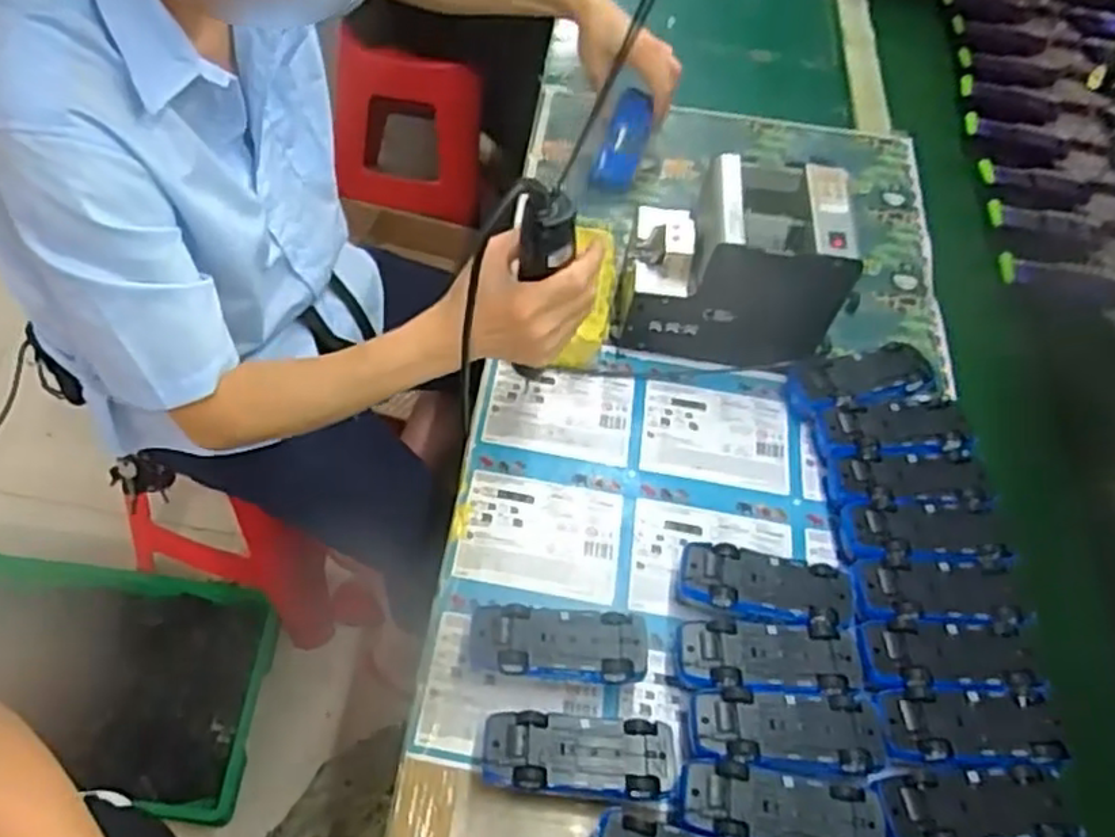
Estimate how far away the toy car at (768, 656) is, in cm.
60.9
